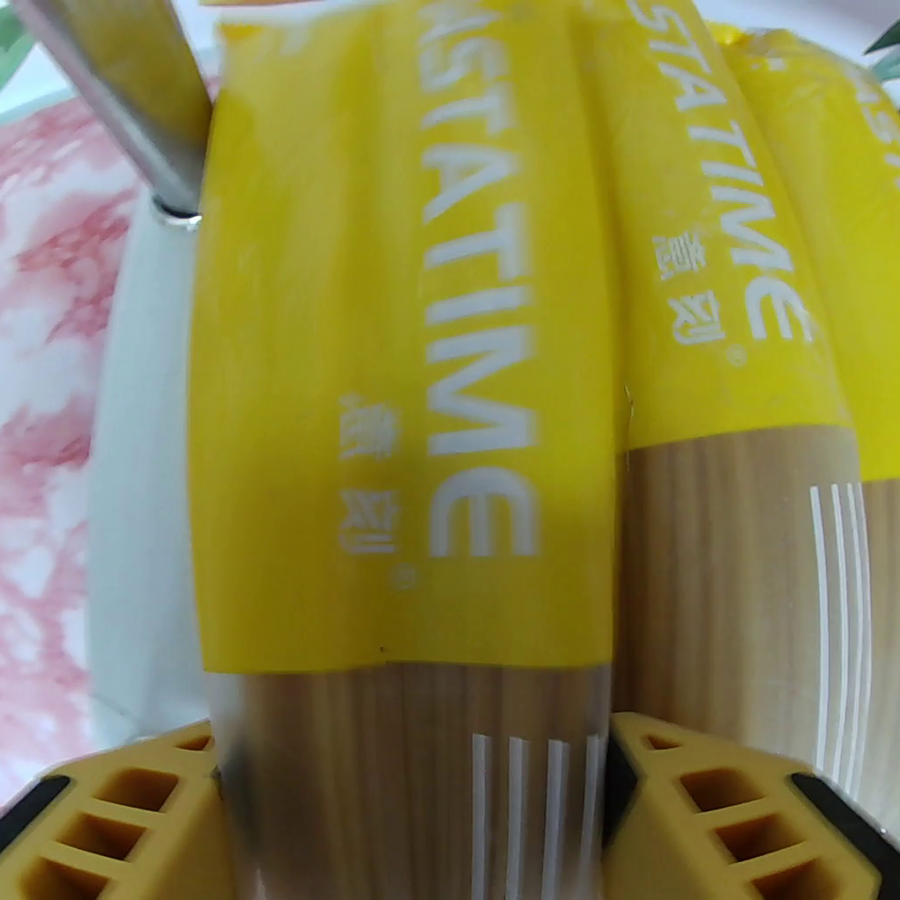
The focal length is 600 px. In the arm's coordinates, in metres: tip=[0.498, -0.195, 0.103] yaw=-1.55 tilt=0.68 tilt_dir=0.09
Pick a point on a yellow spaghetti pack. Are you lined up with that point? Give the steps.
Yellow spaghetti pack: pixel (400, 448)
Where the gripper would land if lowered vertically: (394, 727)
Offset right in the image ≈ 0.002 m
Offset up in the image ≈ 0.043 m
Image right, in the arm's axes = (cos(yaw), sin(yaw)) = (cos(-1.55), sin(-1.55)) = (0.021, -1.000)
Image up, in the arm's axes = (-sin(yaw), cos(yaw)) = (1.000, 0.021)
Move = offset right × image right + offset up × image up = 0.002 × (0.021, -1.000) + 0.043 × (1.000, 0.021) = (0.043, -0.001) m
New position = tip + move = (0.498, -0.195) + (0.043, -0.001) = (0.541, -0.196) m
Length of the move = √(0.043² + (-0.001)²) = 0.043 m
Lined up (within 0.02 m)? 0.043 ≥ 0.02, so no
